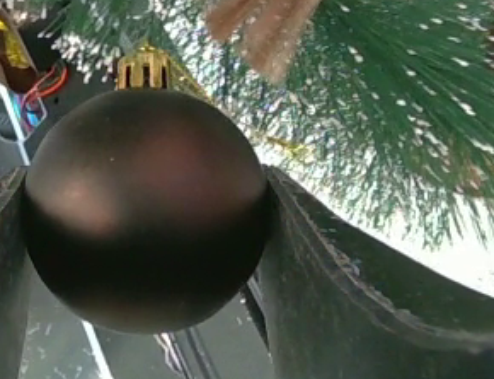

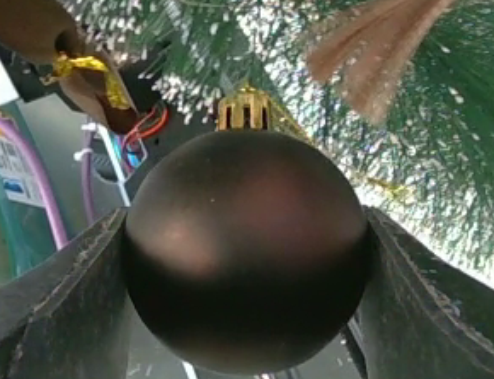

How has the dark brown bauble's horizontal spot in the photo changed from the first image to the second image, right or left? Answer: right
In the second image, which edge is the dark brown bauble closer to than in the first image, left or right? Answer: right
